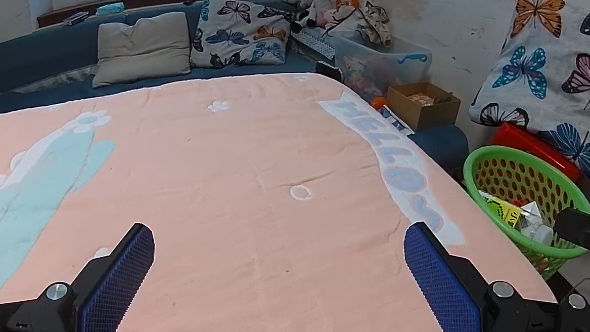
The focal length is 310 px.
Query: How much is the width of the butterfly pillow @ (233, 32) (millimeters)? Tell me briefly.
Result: The true width of the butterfly pillow @ (233, 32) is 569 millimeters.
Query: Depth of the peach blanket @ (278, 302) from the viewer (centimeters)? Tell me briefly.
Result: The peach blanket @ (278, 302) sits 23.6 centimeters from the camera.
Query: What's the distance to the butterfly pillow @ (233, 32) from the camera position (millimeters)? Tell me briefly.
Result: From where the picture was taken, the butterfly pillow @ (233, 32) is about 1821 millimeters away.
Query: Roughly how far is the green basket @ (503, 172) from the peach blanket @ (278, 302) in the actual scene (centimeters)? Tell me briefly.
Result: The peach blanket @ (278, 302) lies at a distance from the green basket @ (503, 172) of about 49.5 centimeters.
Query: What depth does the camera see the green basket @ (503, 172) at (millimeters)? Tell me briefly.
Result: The range from the camera to the green basket @ (503, 172) is 473 millimeters.
